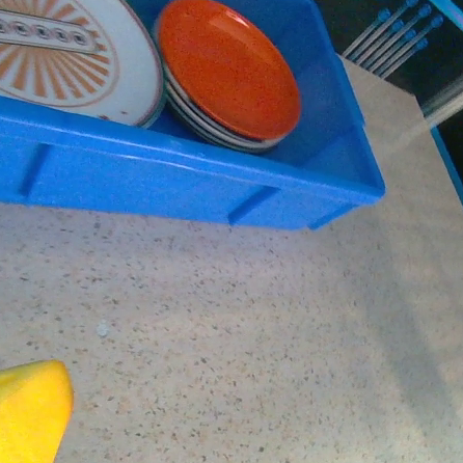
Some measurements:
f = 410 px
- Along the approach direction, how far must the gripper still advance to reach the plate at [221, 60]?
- about 0.33 m
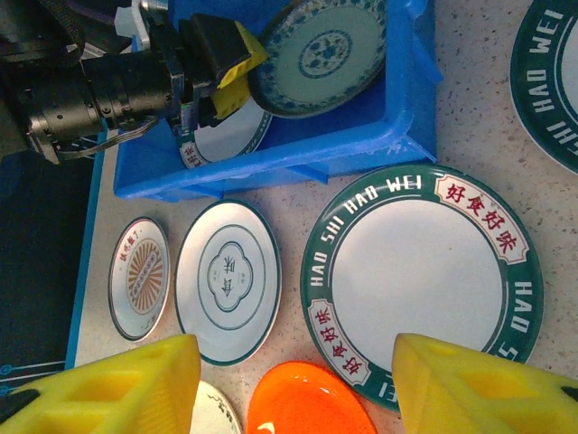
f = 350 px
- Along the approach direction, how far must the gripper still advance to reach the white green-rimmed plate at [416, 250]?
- about 0.16 m
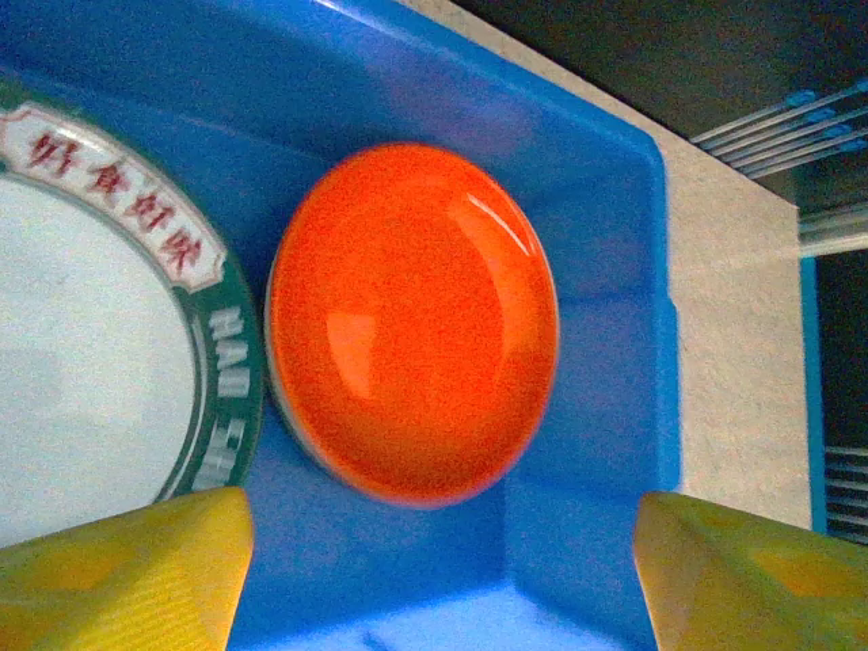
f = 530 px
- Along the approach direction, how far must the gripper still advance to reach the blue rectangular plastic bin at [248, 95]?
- about 0.14 m
